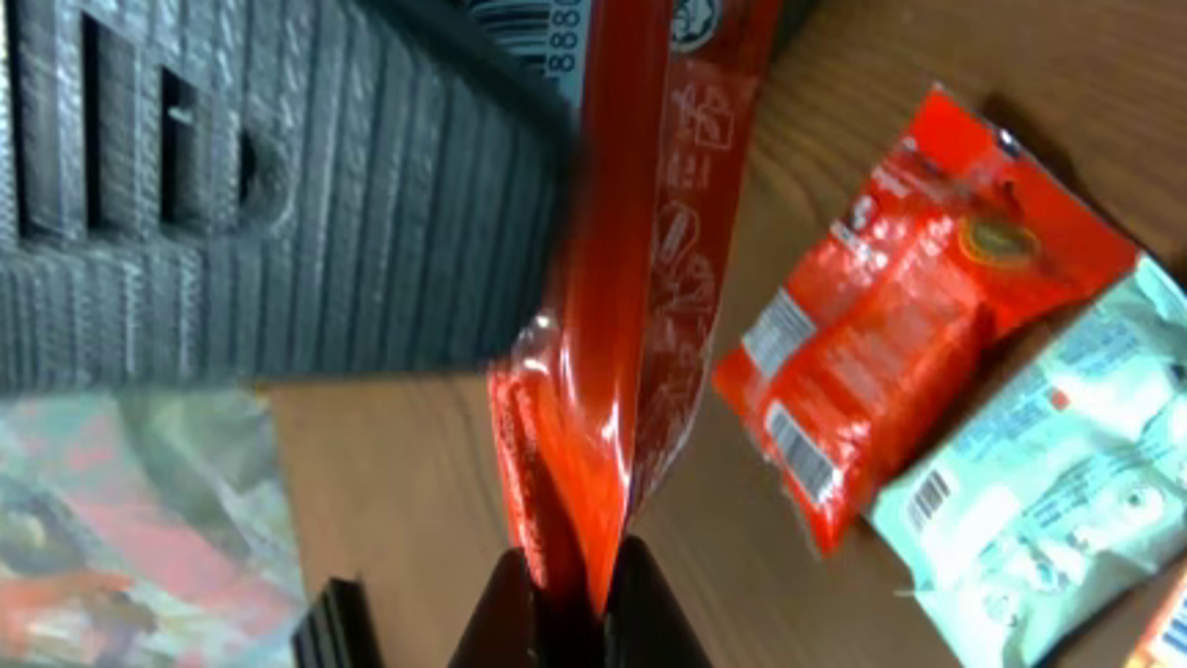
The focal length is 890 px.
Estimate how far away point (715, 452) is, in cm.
42.5
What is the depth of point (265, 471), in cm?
100.0
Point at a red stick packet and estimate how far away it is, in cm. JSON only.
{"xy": [968, 248], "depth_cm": 32.2}
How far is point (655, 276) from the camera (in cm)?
7.7
